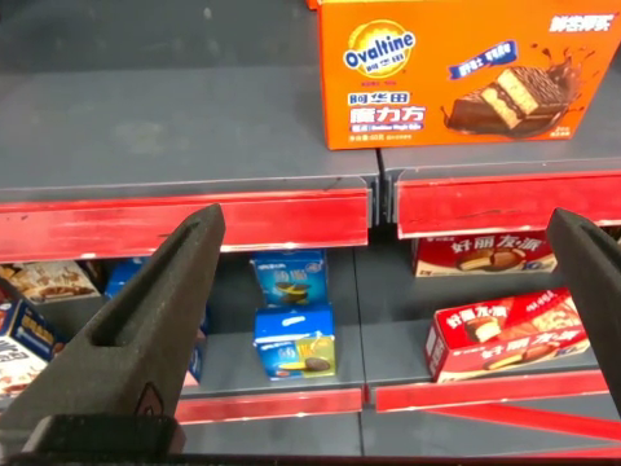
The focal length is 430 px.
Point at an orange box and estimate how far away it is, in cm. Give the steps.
Position in the image: (466, 71)
Edge pixels: (322, 74), (603, 74)
Size in pixels = 603 - 322 = 281 px
Real size ≈ 17.4 cm
Distance = focal length × real size / size in pixels = 430 × 17.4 / 281 = 26.6 cm
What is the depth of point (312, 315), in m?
0.488
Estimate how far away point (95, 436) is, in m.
0.060
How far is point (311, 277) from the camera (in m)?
0.571
